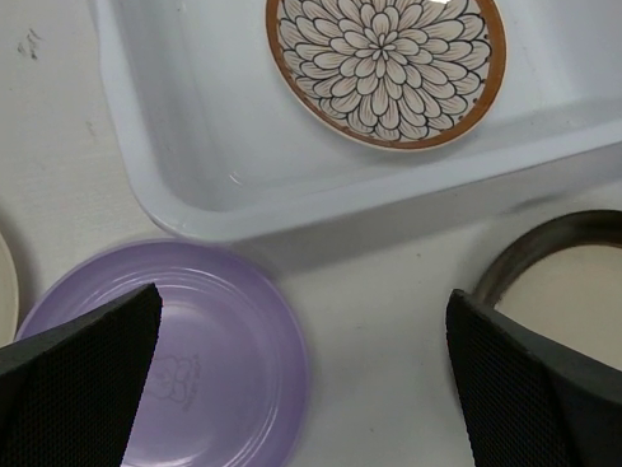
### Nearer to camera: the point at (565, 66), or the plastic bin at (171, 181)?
the plastic bin at (171, 181)

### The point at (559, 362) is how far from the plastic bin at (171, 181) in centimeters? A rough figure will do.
roughly 20 cm

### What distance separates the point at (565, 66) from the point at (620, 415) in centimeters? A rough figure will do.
roughly 48 cm

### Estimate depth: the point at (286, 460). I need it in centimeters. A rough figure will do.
roughly 35 cm

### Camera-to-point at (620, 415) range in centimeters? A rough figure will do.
roughly 6 cm

